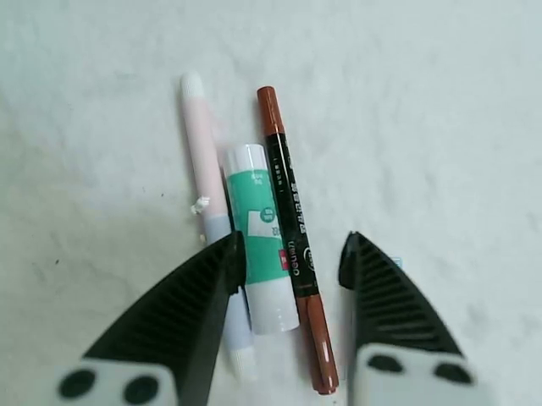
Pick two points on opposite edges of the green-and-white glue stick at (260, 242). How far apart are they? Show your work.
Physical size: about 8.3 cm
Endpoints: (243, 145), (276, 330)
Size in the image = sqrt((276 - 243)^2 + (330 - 145)^2) = 188 px
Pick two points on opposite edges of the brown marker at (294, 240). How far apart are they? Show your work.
Physical size: about 1.1 cm
Endpoints: (283, 243), (308, 238)
Size in the image = sqrt((308 - 283)^2 + (243 - 238)^2) = 25 px
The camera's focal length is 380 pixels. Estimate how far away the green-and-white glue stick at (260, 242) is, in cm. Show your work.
Distance = focal length * physical size / size in the image = 380 * 8.3 / 188 = 16.8 cm
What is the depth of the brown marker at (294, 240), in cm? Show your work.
Distance = focal length * physical size / size in the image = 380 * 1.1 / 25 = 16.7 cm
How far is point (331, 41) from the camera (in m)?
0.204
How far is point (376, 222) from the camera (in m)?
0.185
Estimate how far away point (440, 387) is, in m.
0.075
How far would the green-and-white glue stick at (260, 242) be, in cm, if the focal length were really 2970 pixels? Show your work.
Distance = focal length * physical size / size in the image = 2970 * 8.3 / 188 = 131.1 cm
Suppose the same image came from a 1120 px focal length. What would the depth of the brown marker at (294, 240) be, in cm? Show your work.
Distance = focal length * physical size / size in the image = 1120 * 1.1 / 25 = 49.3 cm
